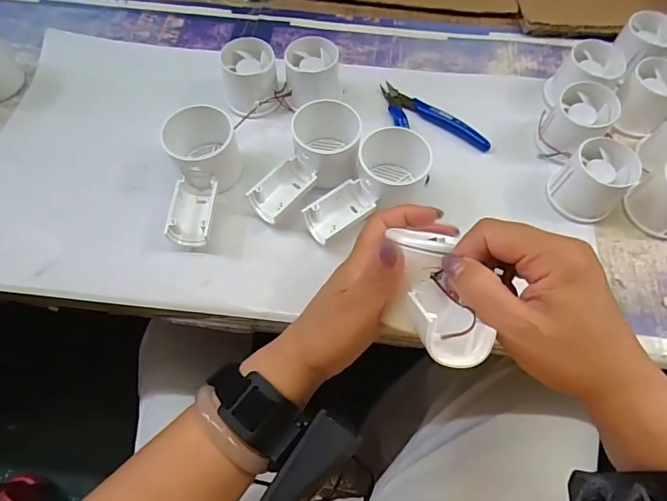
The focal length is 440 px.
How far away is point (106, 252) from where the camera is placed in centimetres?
37.9

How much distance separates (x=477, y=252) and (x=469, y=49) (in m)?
0.343

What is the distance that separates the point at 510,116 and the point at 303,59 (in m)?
0.215

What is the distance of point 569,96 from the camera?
0.402 m

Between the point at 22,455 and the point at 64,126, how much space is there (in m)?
1.138

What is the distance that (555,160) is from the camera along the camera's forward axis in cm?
41.8

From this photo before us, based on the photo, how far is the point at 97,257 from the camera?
37.7 cm

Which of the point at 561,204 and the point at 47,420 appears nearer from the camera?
the point at 561,204

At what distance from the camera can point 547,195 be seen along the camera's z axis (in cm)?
39.9

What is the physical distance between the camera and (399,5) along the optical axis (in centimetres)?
52.6

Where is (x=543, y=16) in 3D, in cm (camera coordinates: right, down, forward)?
(23.3, -26.0, 49.2)

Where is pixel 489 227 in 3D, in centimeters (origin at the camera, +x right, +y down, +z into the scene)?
(8.4, -1.3, 24.0)

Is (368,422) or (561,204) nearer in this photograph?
(561,204)

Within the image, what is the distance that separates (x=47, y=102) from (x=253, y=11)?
24.5 cm

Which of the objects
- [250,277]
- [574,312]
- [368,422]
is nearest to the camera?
[574,312]

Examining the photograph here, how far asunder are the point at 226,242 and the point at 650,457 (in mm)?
315

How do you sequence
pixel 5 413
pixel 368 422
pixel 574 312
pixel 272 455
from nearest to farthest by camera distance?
1. pixel 574 312
2. pixel 272 455
3. pixel 368 422
4. pixel 5 413

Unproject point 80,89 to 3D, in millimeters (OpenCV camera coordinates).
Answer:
(-262, -167, 458)

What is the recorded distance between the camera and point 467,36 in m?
0.503

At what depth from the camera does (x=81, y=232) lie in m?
0.392

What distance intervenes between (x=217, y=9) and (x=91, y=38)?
14.3 centimetres

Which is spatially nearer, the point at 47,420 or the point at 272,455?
the point at 272,455

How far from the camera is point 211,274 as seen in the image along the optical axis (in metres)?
0.366
